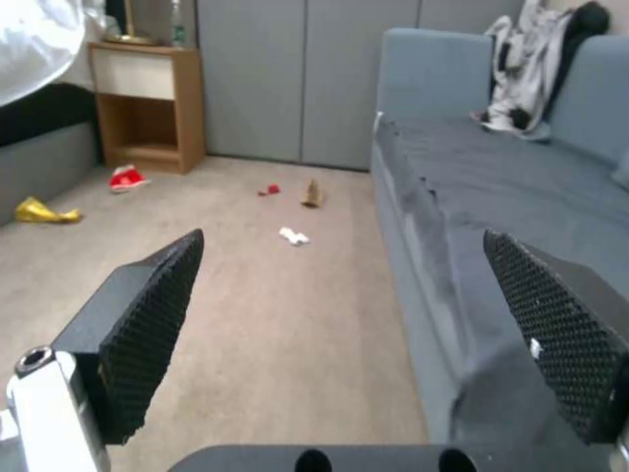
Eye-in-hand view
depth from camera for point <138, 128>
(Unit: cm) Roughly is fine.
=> 186
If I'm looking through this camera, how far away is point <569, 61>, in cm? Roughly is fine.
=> 111
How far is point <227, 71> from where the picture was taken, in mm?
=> 1731
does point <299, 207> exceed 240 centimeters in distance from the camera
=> no
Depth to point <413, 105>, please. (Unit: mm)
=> 1511
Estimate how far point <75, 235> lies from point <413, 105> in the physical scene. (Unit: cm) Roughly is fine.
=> 142
